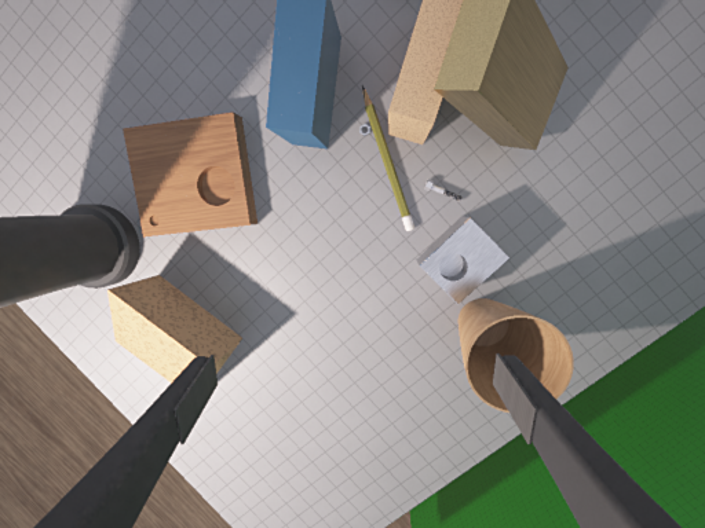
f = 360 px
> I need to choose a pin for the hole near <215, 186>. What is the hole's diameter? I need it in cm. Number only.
3.9
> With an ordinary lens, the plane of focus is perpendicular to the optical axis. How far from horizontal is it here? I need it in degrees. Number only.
10
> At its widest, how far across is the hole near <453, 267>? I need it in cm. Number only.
2.5
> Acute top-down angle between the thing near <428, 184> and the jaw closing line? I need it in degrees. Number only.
24
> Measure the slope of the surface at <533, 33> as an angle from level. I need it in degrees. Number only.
51
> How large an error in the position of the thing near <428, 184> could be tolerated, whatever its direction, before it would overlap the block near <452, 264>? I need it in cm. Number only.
1.4
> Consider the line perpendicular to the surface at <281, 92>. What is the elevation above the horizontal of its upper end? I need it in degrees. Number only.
90
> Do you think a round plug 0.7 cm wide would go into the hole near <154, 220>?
yes
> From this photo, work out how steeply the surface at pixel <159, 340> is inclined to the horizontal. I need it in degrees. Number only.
36
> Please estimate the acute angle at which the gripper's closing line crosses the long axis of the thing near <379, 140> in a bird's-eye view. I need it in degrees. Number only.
71
